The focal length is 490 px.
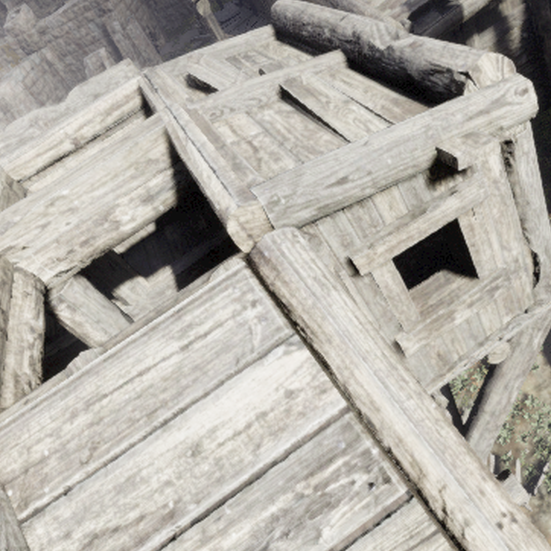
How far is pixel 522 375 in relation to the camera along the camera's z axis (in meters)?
5.75

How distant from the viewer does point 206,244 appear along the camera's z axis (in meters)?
8.93

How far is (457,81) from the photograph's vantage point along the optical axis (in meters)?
3.64

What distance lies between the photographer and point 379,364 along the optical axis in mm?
2820

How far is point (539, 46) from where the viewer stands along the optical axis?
12.0 metres

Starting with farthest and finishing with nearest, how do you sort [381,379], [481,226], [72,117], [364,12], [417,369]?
[364,12] → [72,117] → [417,369] → [481,226] → [381,379]

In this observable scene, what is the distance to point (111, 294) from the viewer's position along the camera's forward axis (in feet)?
31.2

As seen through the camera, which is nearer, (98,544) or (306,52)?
(98,544)

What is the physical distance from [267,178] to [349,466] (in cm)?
214

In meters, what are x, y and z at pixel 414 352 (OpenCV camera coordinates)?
(1.41, 0.76, 4.71)

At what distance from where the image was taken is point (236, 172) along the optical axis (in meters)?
3.71

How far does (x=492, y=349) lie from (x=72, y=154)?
6056mm

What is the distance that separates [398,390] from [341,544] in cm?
88

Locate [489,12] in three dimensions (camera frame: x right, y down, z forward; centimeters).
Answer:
(541, -662, 1142)

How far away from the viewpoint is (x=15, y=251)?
5357 mm

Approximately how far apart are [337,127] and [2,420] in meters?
3.29

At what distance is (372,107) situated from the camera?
4291 mm

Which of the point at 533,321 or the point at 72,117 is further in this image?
the point at 72,117

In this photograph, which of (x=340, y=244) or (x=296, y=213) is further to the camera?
(x=340, y=244)

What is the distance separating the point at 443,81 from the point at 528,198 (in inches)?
53.1

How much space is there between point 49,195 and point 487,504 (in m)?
4.75

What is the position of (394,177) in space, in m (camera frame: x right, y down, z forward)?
(0.91, -0.74, 3.53)

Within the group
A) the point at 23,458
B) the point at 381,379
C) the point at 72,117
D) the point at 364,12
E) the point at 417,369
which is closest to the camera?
the point at 381,379
